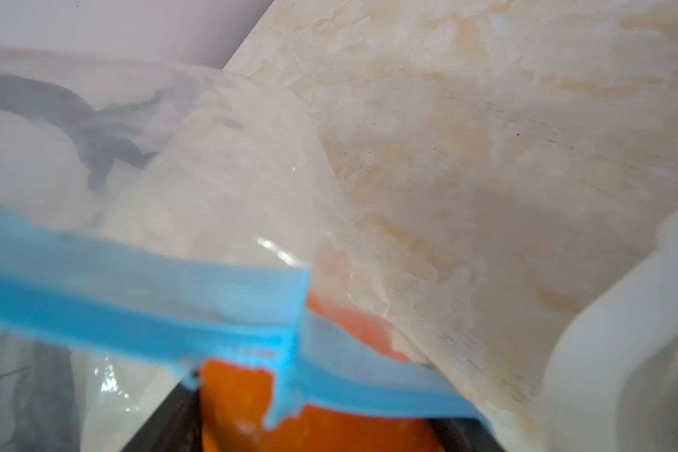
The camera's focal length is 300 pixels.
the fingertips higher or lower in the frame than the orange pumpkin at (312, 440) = Higher.
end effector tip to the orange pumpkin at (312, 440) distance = 26 millimetres.
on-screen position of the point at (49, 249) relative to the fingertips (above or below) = Above.
